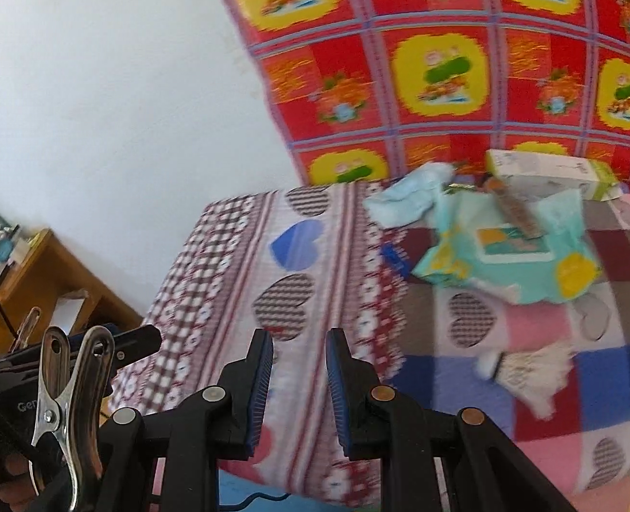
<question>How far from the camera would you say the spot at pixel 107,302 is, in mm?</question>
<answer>1090 mm or so.</answer>
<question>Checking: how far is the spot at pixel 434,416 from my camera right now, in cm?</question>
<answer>I'd estimate 7.0 cm.</answer>
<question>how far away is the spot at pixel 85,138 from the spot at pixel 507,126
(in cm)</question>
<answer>Close to 72.9 cm.</answer>
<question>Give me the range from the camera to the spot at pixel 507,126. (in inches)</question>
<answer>12.0 in or so.</answer>
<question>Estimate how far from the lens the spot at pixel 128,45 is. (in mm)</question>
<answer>Looks like 290 mm.</answer>
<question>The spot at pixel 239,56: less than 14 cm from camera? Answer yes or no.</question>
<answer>No</answer>
